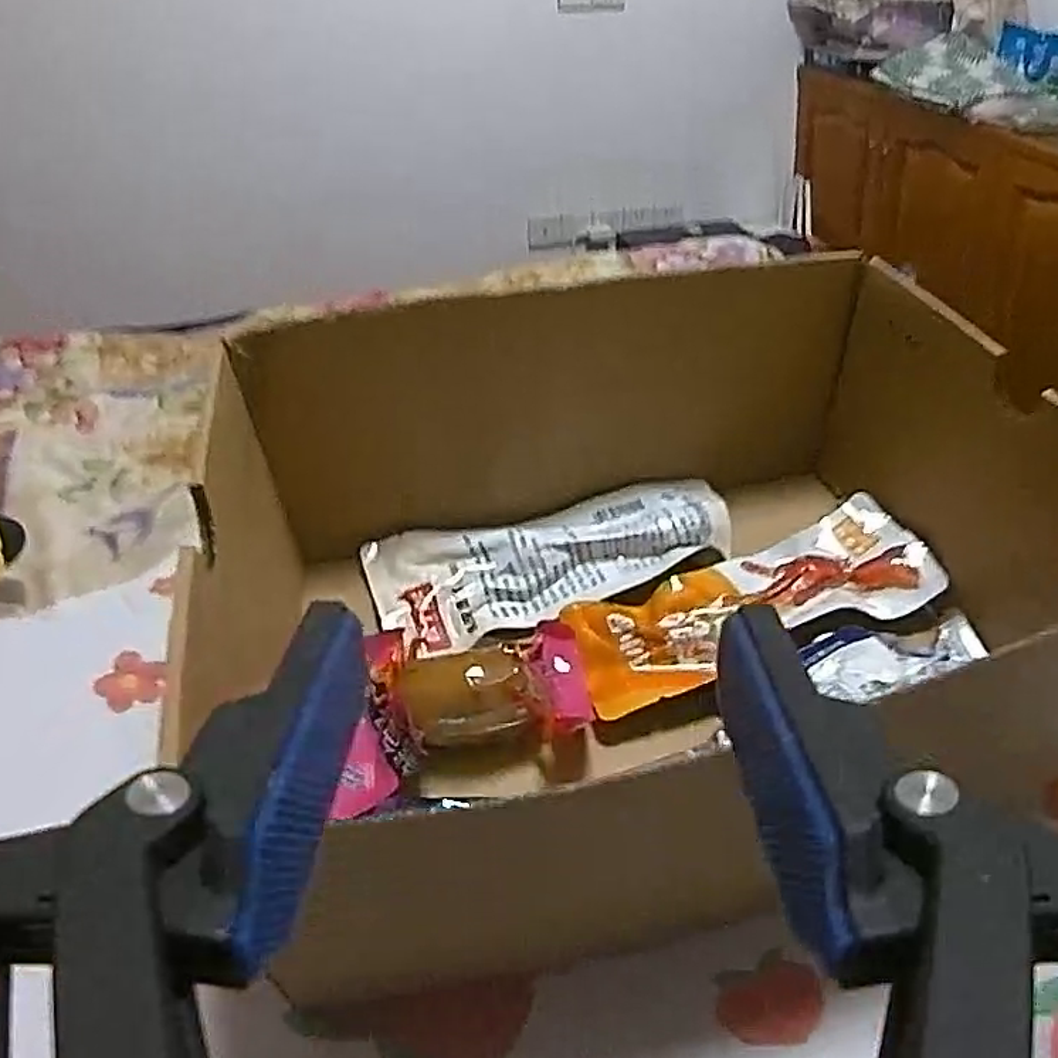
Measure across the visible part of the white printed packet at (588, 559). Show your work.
Physical size ≈ 16.3 cm
Opposite edges: (375, 604), (730, 530)
Apparent size = sqrt((730 - 375)^2 + (604 - 530)^2) = 363 px
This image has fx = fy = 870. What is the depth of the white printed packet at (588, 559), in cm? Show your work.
Depth = focal length * physical size / apparent size = 870 * 16.3 / 363 = 39.1 cm
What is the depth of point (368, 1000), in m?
0.207
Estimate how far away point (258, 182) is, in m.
1.817
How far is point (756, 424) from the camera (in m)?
0.406
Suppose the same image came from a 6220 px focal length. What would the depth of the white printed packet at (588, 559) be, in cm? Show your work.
Depth = focal length * physical size / apparent size = 6220 * 16.3 / 363 = 279.3 cm
